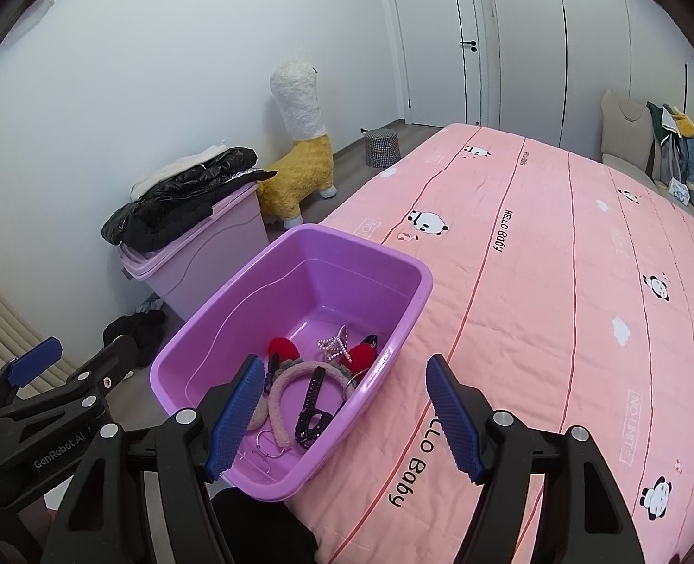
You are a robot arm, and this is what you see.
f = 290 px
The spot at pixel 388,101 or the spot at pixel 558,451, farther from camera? the spot at pixel 388,101
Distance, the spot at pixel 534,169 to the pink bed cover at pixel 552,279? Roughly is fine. ~636 mm
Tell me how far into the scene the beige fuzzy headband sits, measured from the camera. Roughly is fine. ~450 mm
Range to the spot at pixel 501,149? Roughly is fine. ~1038 mm
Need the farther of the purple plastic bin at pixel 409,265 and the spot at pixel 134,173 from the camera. the spot at pixel 134,173
